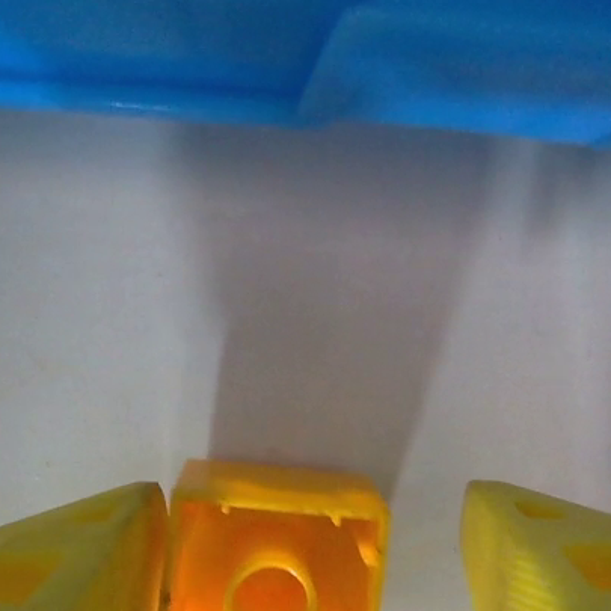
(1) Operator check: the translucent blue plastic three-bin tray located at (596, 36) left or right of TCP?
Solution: right
